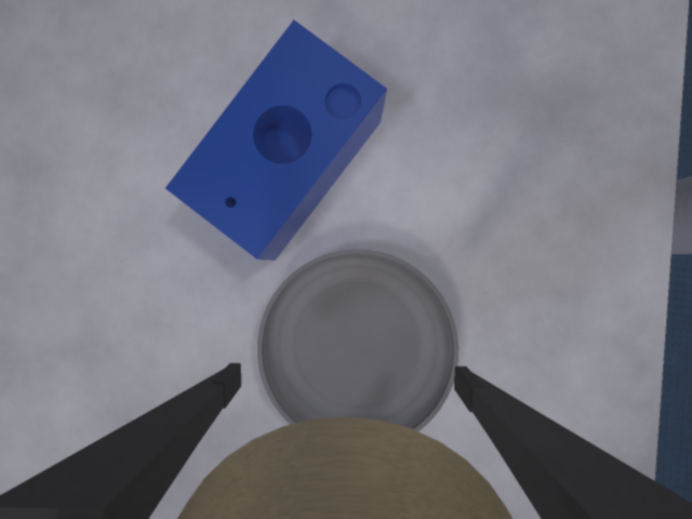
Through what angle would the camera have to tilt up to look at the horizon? 88°.
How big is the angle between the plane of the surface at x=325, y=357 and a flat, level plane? 0°.
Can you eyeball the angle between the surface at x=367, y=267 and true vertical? 64°.
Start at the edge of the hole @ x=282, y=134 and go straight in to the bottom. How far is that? 1.9 centimeters.
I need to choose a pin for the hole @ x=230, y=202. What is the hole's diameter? 0.7 centimeters.
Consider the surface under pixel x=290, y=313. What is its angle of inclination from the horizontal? 21°.
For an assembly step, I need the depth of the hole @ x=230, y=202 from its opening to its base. 0.8 centimeters.
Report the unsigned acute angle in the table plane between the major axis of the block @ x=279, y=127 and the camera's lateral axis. 53°.
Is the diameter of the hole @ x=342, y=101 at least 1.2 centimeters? Yes.
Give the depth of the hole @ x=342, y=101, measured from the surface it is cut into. 0.4 centimeters.
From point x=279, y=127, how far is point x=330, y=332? 14.5 centimeters.
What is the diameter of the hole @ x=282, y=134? 3.5 centimeters.
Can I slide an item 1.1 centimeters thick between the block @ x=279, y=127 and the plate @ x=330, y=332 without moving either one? Yes.
